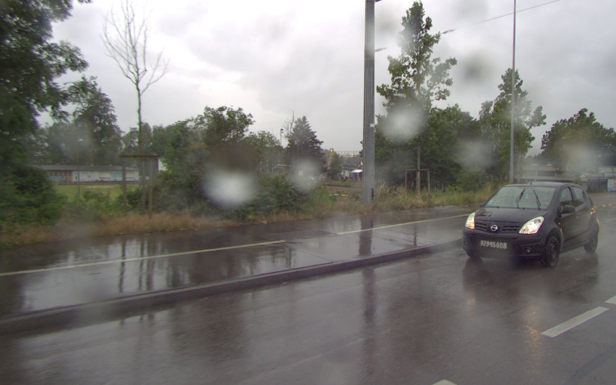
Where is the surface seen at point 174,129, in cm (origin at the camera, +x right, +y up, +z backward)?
(-345, 158, -1095)

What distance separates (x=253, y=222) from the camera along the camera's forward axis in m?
11.0

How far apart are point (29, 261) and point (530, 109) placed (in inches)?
1060

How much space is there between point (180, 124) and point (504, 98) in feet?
78.0

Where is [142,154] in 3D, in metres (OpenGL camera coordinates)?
(-3.84, 0.86, -9.91)

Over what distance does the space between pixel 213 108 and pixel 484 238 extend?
7326mm

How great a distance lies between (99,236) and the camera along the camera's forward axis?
8762 mm

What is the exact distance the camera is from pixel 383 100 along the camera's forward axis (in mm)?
18643

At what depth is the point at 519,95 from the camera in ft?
84.2

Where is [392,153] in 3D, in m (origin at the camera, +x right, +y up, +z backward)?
(12.74, 5.62, -61.33)

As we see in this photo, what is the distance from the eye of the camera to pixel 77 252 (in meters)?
8.81

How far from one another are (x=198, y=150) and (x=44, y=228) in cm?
361

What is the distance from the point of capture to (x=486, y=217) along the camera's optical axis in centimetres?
733

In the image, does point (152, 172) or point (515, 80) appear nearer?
point (152, 172)

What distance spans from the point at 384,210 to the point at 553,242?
7.71 meters

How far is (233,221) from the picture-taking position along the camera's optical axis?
10.8m

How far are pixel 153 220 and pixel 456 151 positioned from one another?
60.4 meters

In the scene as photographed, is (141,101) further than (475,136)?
No

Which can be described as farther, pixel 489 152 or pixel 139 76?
pixel 489 152

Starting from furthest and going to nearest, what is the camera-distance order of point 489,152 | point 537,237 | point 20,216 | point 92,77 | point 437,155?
1. point 489,152
2. point 437,155
3. point 92,77
4. point 20,216
5. point 537,237

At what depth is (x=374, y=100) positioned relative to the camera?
15333mm

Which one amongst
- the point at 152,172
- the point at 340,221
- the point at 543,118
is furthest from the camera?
the point at 543,118

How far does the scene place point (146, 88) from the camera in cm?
994
